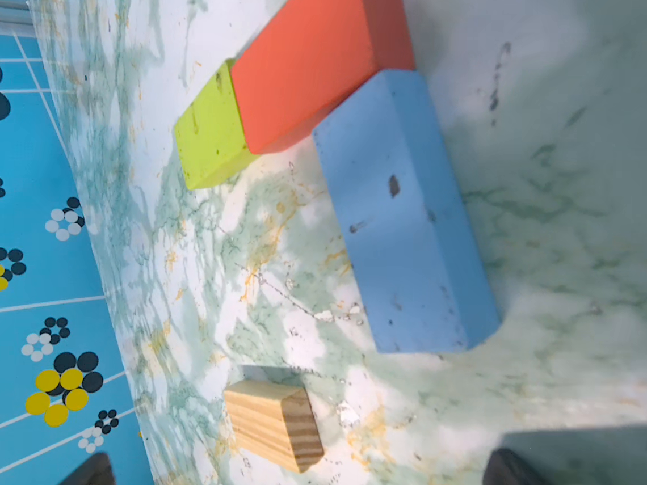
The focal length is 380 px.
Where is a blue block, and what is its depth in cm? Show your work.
Position in the image: (428, 300)
Edge pixels: (343, 235), (461, 199)
Apparent size = √((461 - 343)² + (235 - 199)²) = 123 px
Actual size ≈ 3.0 cm
Distance = focal length × actual size / apparent size = 380 × 3.0 / 123 = 9.3 cm
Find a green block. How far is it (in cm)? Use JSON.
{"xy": [209, 130], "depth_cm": 15.4}
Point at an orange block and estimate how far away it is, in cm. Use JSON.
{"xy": [337, 36], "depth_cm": 9.2}
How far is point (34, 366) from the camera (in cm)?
53.4
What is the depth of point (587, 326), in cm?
7.7
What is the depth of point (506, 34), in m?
0.078
